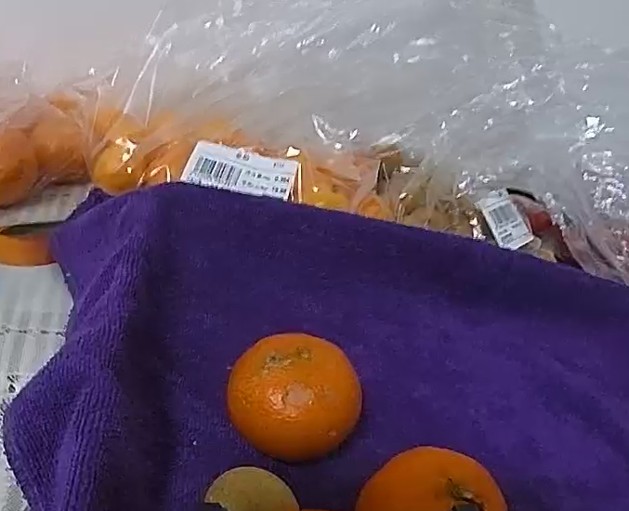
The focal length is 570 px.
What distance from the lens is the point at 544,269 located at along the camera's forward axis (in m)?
0.286

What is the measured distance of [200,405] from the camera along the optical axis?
18.4 centimetres

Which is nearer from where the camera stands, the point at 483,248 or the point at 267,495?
the point at 267,495

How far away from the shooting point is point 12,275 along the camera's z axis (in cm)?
22.2

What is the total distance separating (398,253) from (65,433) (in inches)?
6.97

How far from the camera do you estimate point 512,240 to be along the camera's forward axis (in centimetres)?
32.4

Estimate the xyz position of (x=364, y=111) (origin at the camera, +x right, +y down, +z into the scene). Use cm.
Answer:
(3.0, -9.0, 34.4)

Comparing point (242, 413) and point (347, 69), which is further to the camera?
point (347, 69)

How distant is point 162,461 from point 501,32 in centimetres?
35.2

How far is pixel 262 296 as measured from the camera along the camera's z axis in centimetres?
23.9

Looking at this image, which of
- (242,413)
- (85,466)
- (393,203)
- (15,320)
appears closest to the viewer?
(85,466)

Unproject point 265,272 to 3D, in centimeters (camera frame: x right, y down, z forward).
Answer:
(-2.1, 0.7, 24.5)

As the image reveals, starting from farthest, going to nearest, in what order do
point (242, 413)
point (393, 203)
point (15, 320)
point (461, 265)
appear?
1. point (393, 203)
2. point (461, 265)
3. point (15, 320)
4. point (242, 413)

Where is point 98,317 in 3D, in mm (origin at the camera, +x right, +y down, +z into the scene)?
(-65, 17, 163)

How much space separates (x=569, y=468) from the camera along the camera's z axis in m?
0.202

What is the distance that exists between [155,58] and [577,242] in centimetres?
27.3

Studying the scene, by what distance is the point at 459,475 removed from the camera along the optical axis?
0.453 ft

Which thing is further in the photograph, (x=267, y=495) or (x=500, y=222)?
(x=500, y=222)

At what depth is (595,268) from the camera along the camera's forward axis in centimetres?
33.0

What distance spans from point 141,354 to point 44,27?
0.894 ft

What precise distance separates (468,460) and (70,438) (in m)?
0.105

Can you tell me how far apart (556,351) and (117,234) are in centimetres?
22.0

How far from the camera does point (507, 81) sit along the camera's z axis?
35.9 centimetres
